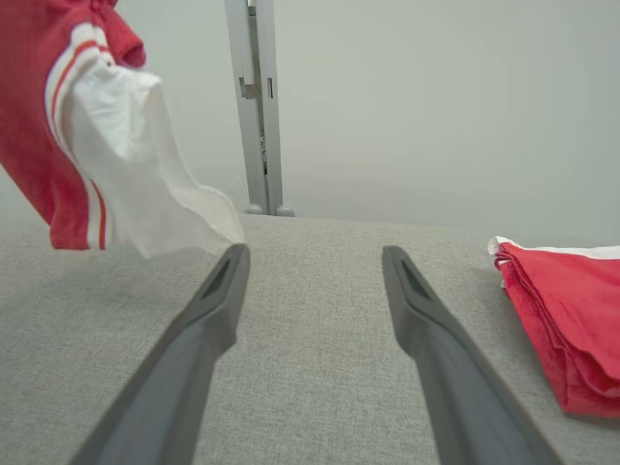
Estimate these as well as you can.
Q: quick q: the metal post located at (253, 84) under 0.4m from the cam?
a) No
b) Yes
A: a)
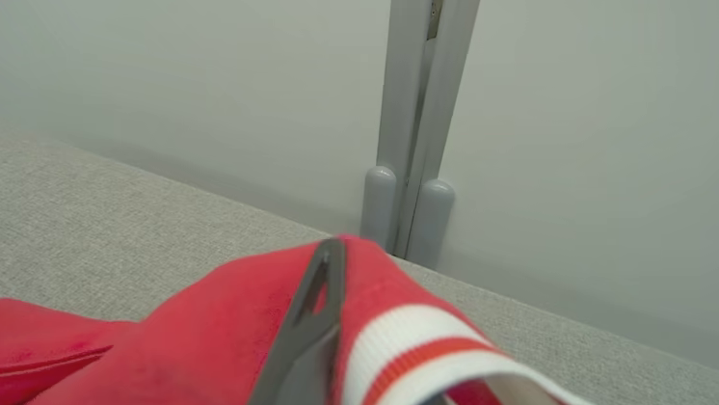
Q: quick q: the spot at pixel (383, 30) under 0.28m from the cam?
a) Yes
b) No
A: b)
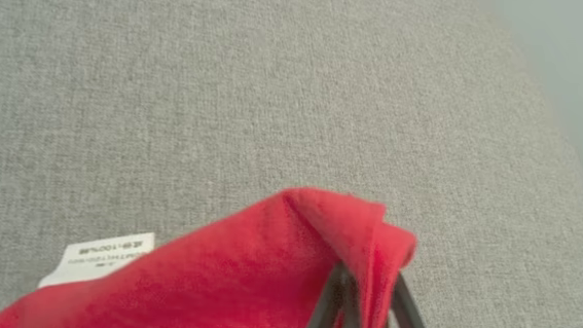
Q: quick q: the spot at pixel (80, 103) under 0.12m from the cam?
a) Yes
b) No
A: b)
